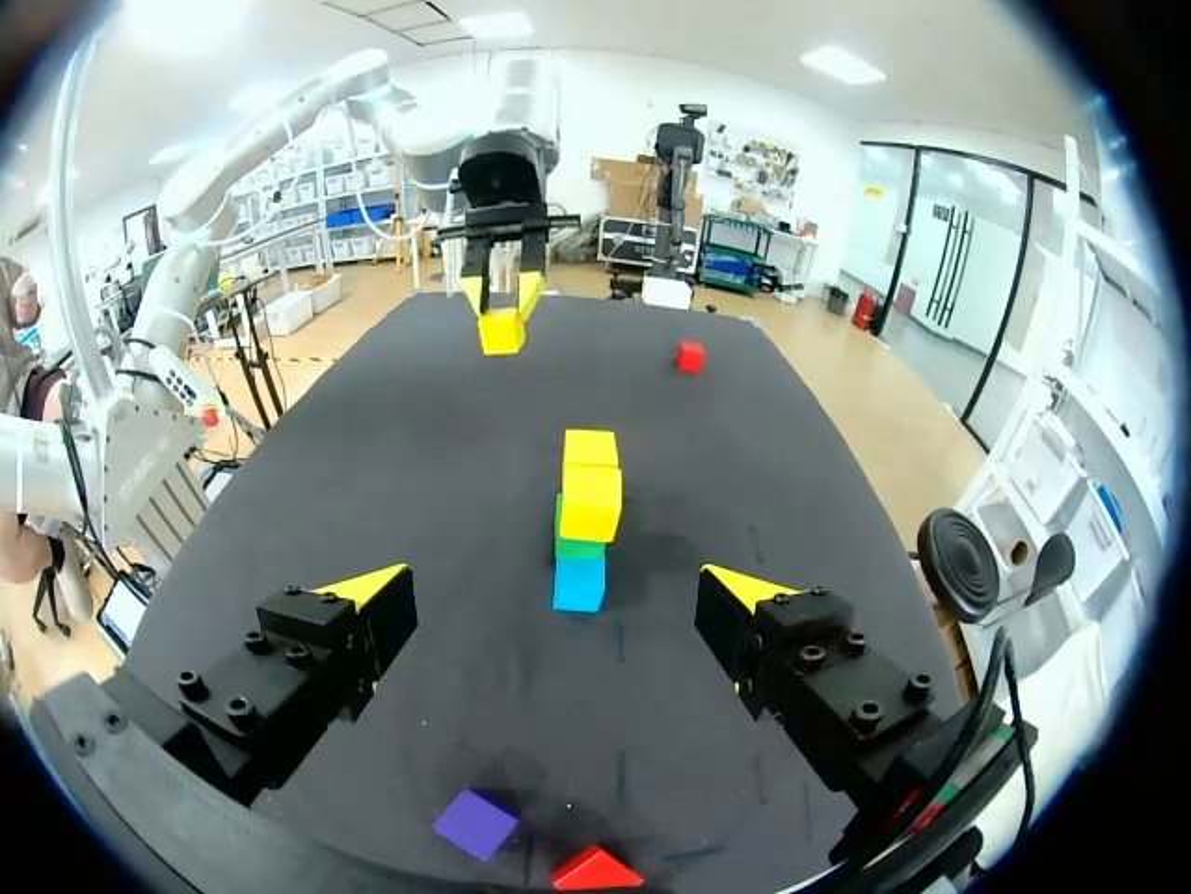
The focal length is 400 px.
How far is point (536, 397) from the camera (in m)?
0.43
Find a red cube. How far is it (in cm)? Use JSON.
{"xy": [693, 354], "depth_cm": 49.3}
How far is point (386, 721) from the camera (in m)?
0.16
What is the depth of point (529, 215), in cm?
31.7
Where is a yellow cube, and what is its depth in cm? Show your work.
Pixel: (592, 488)
Edge pixels: (587, 541), (594, 467)
Size in pixels = sqrt((594 - 587)^2 + (541 - 467)^2) = 74 px
Actual size: about 4.1 cm
Depth = focal length * actual size / size in pixels = 400 * 4.1 / 74 = 22.2 cm
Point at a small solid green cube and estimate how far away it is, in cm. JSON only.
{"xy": [564, 548], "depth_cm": 23.4}
